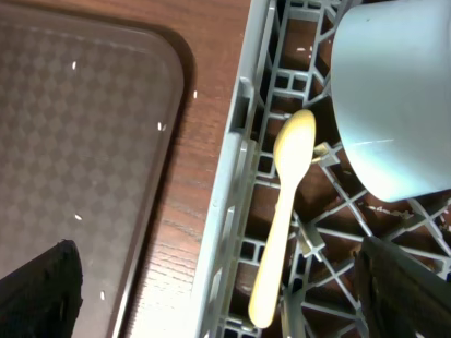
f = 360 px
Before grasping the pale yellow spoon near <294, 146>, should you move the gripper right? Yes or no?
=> yes
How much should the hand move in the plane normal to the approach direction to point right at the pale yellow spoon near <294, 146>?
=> 2.2 inches to the right, 1.4 inches down
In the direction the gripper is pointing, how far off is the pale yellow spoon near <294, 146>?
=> approx. 6.0 inches
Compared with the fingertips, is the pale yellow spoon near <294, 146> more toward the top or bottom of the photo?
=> top
